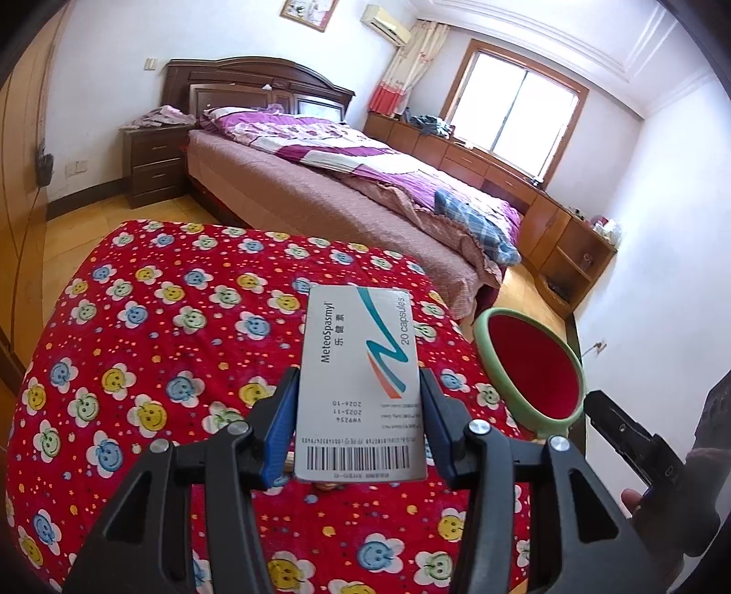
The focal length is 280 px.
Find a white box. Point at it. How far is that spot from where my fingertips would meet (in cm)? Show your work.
Where the fingertips would meet: pixel (362, 375), depth ≈ 13.1 cm
White box: pixel (360, 379), depth ≈ 10.7 cm
Forward = object depth - fingertip depth = 10.7 - 13.1 = -2.4 cm
Right of the fingertips ≈ -0.1 cm
Down from the fingertips ≈ -0.4 cm
Distance = sqrt(forward^2 + right^2 + down^2) = sqrt((-2.4)^2 + (-0.1)^2 + (-0.4)^2) = 2.4 cm
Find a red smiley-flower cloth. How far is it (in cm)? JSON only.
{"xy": [160, 320], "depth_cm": 24.8}
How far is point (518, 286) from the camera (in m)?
2.160
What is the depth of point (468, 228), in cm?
85.3
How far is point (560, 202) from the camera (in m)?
2.522
